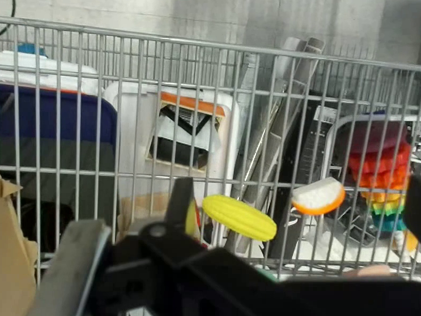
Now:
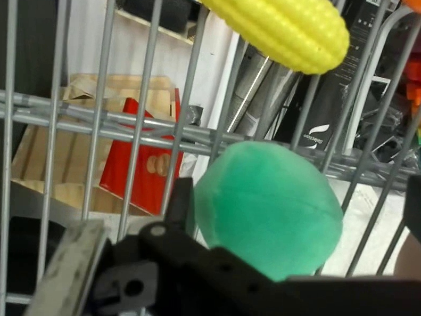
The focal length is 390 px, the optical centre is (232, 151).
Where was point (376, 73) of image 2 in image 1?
[331, 163]
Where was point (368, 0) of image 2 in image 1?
[315, 118]
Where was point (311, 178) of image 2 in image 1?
hidden
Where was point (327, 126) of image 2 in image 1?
hidden
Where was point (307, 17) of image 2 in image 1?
[262, 227]
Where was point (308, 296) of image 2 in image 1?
on the gripper
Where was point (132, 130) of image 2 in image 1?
hidden
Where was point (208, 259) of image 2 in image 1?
on the gripper
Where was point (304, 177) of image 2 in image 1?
hidden
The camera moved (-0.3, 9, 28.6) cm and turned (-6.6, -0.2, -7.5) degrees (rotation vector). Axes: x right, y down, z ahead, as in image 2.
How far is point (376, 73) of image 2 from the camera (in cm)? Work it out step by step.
Match in image 1: (331, 163)
Lens distortion: small
Without the rotation = (331, 163) rotated by (6.6, 0.2, 7.5) degrees = (333, 131)
Parallax in y = 131 - 73 = 58 px
Pixels from centre = 131 - 151 = -20 px
Depth = (focal length * move down - pixels from centre * move ahead) / parallax = (390 * 9 - (-20) * 28.6) / 58 = (3510 - (-572)) / 58 = 4082 / 58 = 70.4 cm
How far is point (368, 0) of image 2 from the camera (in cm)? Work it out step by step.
Match in image 1: (315, 118)
Lens distortion: small
Without the rotation = (315, 118) rotated by (6.6, 0.2, 7.5) degrees = (324, 84)
Parallax in y = 84 - 0 = 84 px
Pixels from centre = 84 - 151 = -67 px
Depth = (focal length * move down - pixels from centre * move ahead) / parallax = (390 * 9 - (-67) * 28.6) / 84 = (3510 - (-1916.2)) / 84 = 5426.2 / 84 = 64.6 cm
